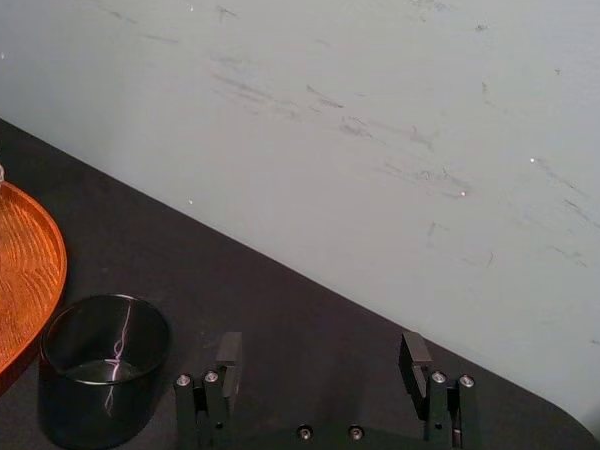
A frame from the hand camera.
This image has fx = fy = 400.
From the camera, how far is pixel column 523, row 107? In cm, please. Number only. 32.4
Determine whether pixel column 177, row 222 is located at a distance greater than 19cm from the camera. yes
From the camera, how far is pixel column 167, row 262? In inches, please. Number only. 15.0
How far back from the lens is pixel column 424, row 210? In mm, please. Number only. 381
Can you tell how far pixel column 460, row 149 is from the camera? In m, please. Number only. 0.352
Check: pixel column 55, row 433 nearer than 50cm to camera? yes
